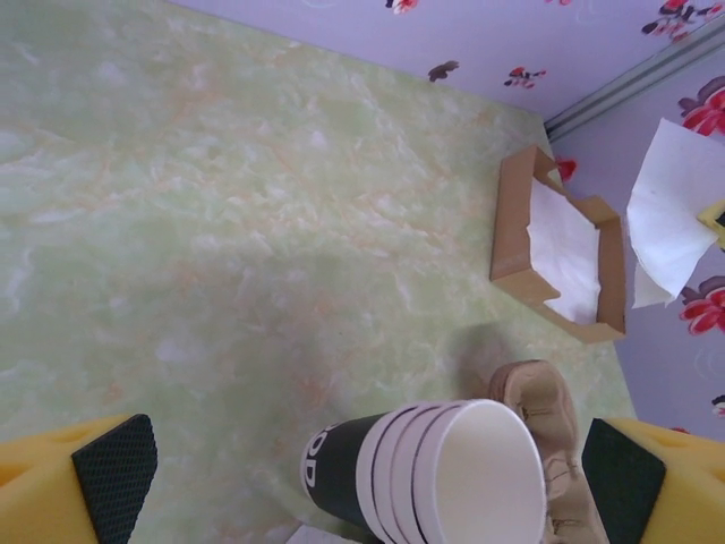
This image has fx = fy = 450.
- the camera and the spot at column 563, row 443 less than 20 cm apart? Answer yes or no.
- no
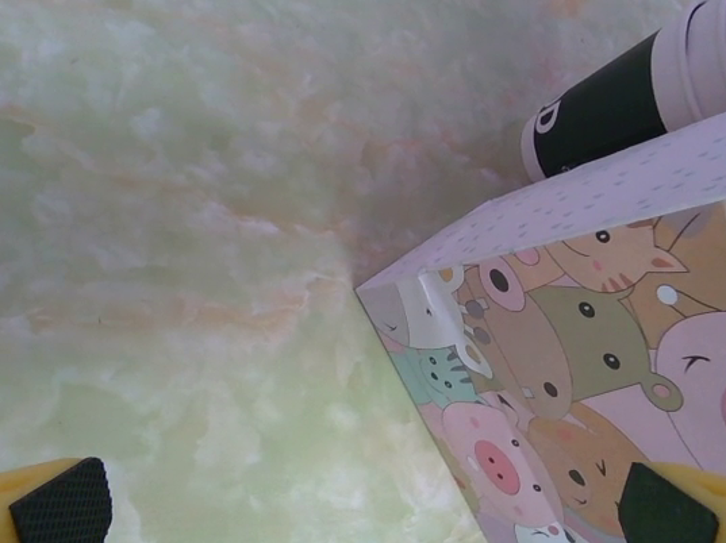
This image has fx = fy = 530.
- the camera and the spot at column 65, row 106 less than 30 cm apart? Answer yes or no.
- yes
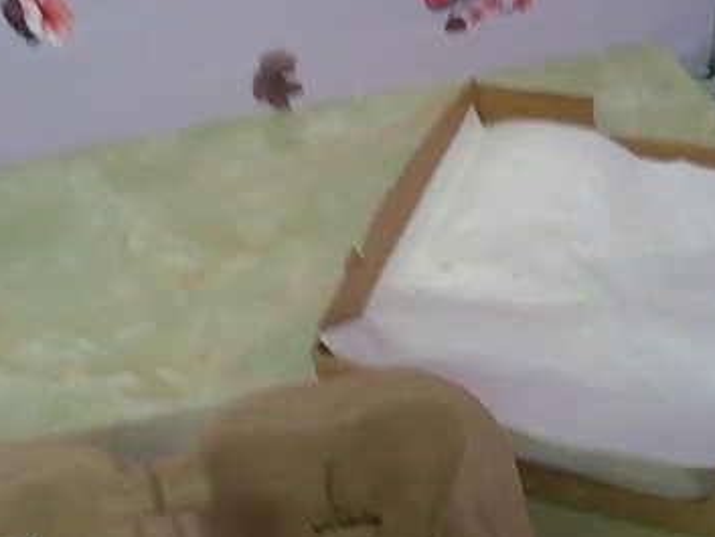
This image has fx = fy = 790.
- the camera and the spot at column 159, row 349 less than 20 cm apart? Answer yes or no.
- no
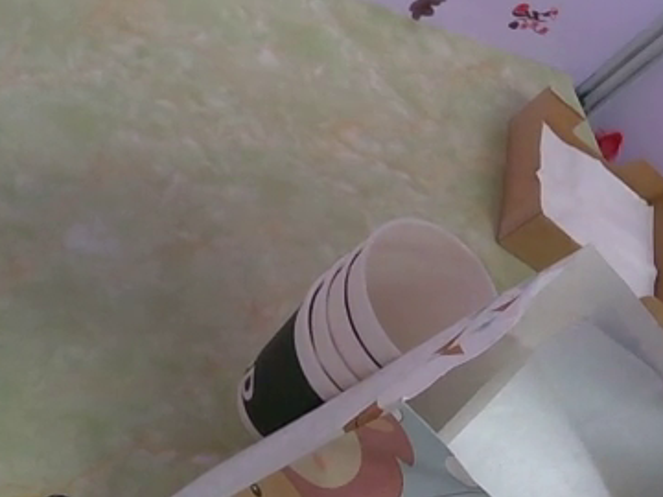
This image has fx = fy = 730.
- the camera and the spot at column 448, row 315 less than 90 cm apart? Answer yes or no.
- yes
